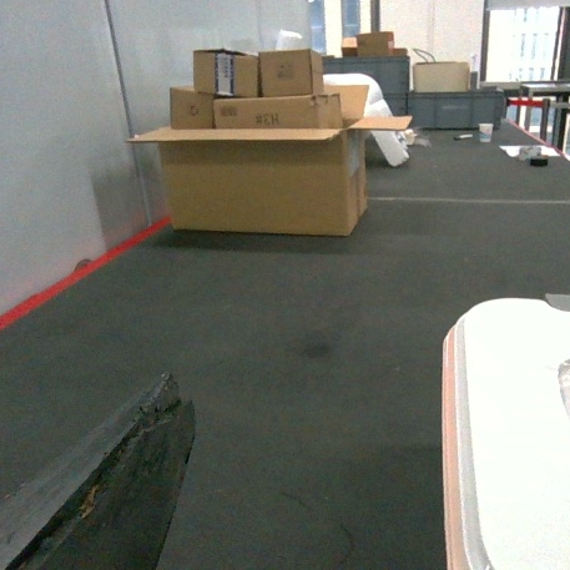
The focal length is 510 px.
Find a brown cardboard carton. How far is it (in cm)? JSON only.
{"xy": [222, 71], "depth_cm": 111.6}
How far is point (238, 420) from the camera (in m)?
0.594
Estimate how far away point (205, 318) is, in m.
0.838
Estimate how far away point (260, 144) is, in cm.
113.7
